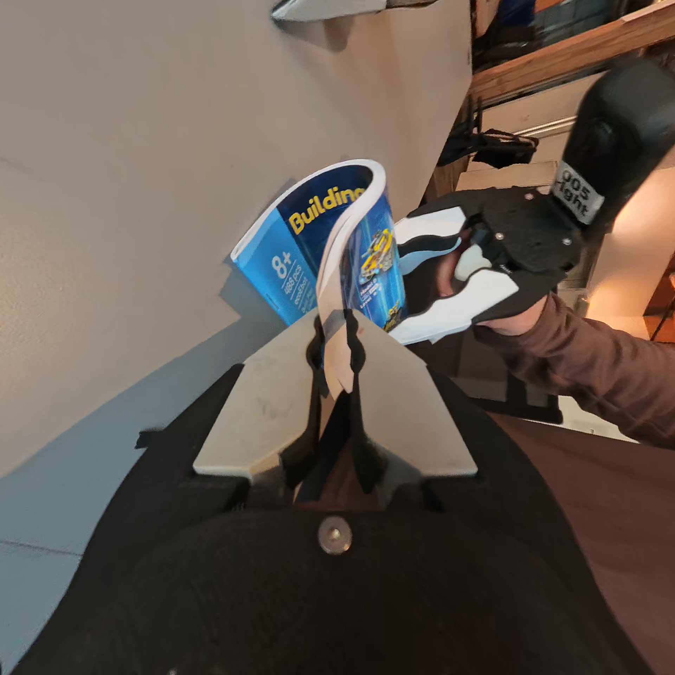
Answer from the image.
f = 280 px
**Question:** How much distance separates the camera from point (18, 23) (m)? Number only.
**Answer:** 0.074

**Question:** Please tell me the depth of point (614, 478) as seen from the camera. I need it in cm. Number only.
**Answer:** 22.3

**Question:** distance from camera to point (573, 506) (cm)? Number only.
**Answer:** 20.9

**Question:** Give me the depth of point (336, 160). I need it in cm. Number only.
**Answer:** 21.2

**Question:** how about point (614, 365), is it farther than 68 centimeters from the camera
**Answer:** nope

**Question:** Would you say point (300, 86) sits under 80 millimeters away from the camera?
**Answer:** nope

